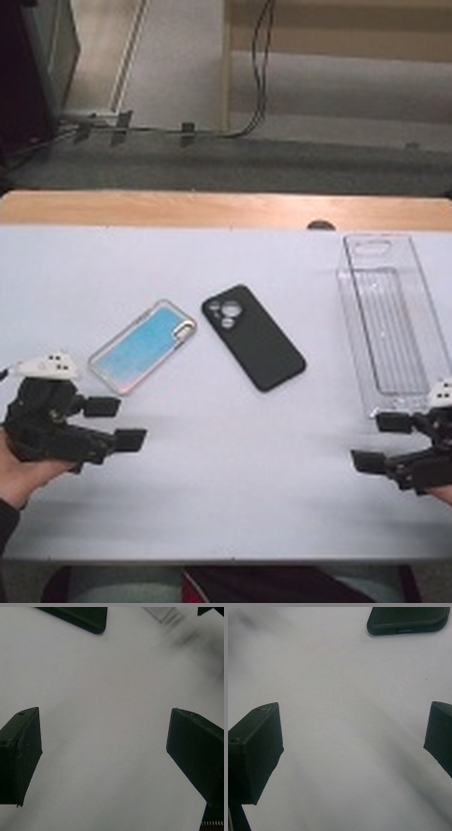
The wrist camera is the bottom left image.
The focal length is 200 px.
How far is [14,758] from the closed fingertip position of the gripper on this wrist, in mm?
55

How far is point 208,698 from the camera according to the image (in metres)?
0.31

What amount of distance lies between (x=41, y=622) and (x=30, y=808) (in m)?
0.19

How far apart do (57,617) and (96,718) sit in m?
0.13

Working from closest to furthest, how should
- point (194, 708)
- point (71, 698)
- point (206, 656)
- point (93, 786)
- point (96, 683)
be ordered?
point (93, 786) < point (71, 698) < point (96, 683) < point (194, 708) < point (206, 656)

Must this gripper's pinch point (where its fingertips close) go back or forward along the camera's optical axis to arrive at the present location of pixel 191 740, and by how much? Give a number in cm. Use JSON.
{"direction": "back", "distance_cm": 2.0}

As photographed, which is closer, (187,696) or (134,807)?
(134,807)

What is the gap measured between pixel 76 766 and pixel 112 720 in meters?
0.06

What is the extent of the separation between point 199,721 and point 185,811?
0.14 meters

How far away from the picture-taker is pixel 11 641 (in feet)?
0.60

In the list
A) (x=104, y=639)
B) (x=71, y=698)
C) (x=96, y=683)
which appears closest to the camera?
(x=71, y=698)

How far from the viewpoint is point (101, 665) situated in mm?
228

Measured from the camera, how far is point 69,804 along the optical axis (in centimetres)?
14.5

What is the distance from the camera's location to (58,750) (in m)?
0.16

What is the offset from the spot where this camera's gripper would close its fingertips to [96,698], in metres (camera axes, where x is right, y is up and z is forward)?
(-0.010, 0.022, 0.091)

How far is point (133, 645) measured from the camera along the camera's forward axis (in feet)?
0.91

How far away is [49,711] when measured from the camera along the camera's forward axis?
17.0 centimetres

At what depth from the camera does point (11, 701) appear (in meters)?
0.16

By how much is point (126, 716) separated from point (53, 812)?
11.5 cm

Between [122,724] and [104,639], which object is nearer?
[122,724]

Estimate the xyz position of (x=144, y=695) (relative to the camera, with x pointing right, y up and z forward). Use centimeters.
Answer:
(3.6, 2.7, 24.1)

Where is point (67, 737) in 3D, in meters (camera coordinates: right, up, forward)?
(-0.038, -0.015, 0.168)

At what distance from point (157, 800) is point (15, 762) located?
5.89 inches

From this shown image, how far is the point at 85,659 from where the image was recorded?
22.0 cm

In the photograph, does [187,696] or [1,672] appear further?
[187,696]

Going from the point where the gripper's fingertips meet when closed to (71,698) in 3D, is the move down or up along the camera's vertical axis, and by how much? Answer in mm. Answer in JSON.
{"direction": "up", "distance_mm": 21}

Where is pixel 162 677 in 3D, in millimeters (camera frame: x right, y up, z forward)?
(65, 54, 276)
